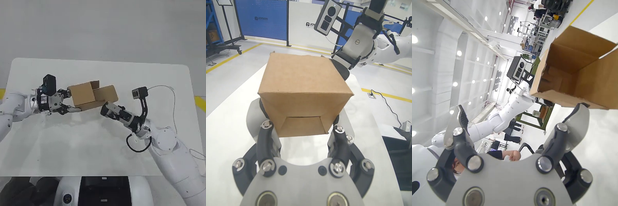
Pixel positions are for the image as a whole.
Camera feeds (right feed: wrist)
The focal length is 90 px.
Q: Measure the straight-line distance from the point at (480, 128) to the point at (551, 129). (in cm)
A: ~39.9 centimetres.
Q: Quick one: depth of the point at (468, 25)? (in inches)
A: ~146.9 inches.
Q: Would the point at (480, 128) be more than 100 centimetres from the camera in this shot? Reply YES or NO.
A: NO.
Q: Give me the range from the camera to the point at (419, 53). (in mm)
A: ~2981 millimetres.
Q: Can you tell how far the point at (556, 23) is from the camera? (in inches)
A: ~112.5 inches.
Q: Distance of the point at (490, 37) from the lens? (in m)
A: ~4.754 metres.
